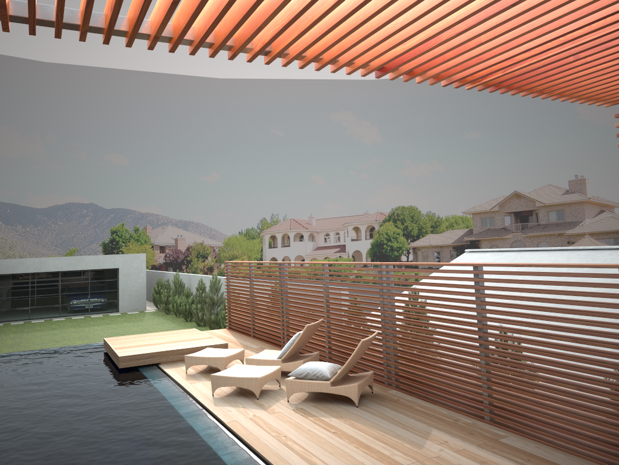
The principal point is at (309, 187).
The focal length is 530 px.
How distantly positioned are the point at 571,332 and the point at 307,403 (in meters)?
3.47

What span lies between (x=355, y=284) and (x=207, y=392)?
2.72 m

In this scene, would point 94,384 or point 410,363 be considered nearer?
point 410,363

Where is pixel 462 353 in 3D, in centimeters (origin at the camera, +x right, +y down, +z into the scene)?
(178, 192, 621)

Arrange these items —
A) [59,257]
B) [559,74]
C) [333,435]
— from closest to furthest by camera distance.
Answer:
[559,74] < [333,435] < [59,257]

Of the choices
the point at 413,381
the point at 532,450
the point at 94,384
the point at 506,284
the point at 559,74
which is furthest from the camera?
the point at 506,284

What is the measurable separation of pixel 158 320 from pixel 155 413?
15695mm

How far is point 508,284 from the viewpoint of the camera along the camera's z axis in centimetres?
1422

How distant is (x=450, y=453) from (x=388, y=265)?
9.51 feet

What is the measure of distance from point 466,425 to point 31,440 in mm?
4834

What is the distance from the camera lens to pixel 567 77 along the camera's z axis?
3738 millimetres

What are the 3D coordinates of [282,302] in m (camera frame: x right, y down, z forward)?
(-0.55, 2.34, 10.93)

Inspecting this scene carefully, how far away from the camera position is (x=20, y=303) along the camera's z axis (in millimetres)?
23961

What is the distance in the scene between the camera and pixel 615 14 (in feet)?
8.69

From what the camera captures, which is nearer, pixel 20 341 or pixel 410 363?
pixel 410 363

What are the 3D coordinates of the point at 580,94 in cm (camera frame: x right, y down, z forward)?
(210, -72, 414)

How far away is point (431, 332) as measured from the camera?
670 centimetres

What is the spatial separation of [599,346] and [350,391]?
308 cm

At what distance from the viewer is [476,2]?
8.34 feet

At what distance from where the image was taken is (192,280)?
22451mm

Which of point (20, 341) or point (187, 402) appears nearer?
point (187, 402)

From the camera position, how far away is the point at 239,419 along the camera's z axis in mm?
6392

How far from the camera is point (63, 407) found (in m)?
7.27
